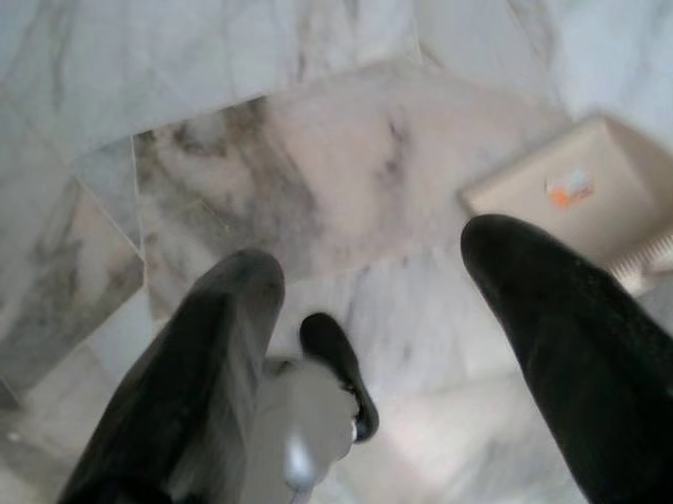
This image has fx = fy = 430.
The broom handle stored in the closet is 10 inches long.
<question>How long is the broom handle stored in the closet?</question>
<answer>10 inches</answer>
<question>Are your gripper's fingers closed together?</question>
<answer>No</answer>
<question>Let me know the depth of the beige dustpan located at (567,195).</question>
<answer>61.2 cm</answer>
<question>Is pixel (474,458) out past 30 cm from the camera?</question>
<answer>yes</answer>
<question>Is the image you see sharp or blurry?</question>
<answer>Blurry</answer>
<question>Under 100 cm from the camera, pixel (535,469)?</question>
<answer>yes</answer>
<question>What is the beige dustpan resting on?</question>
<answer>The beige dustpan is resting on the marble floor.</answer>
